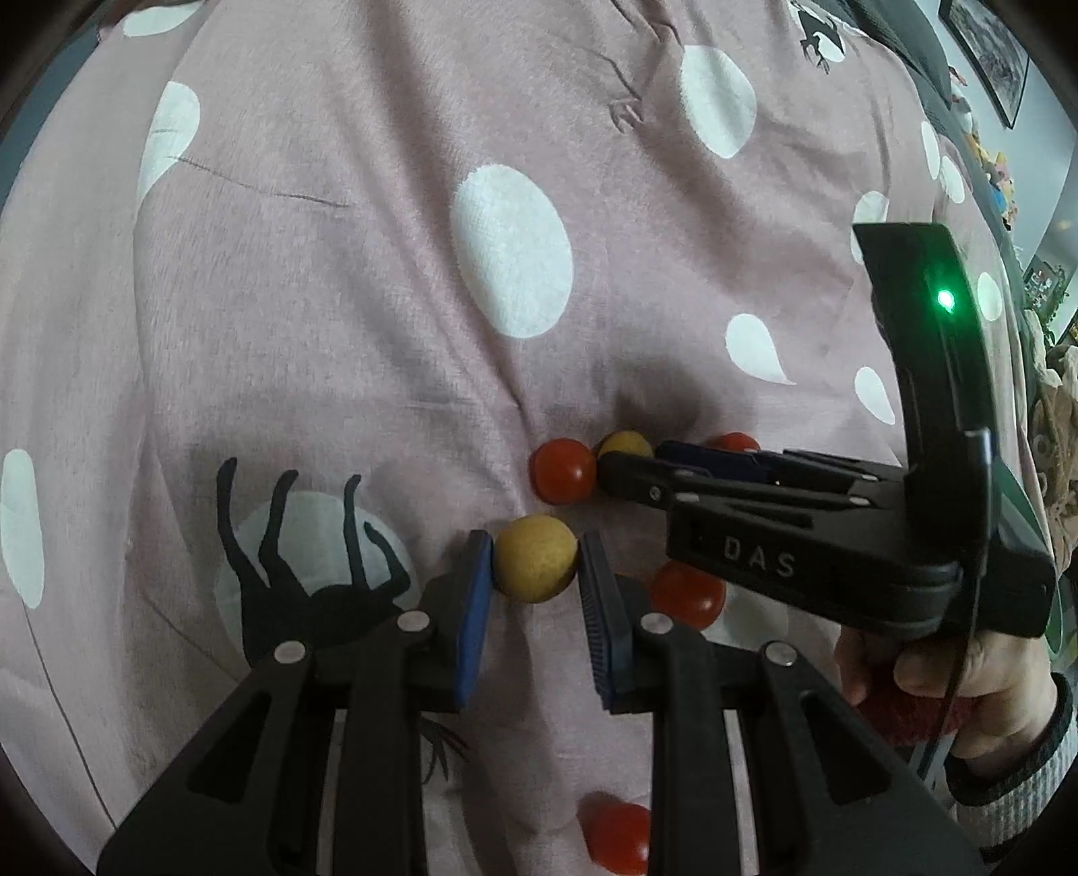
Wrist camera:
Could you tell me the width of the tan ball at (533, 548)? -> ~0.9 inches.
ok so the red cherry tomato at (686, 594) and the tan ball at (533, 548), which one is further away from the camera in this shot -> The red cherry tomato.
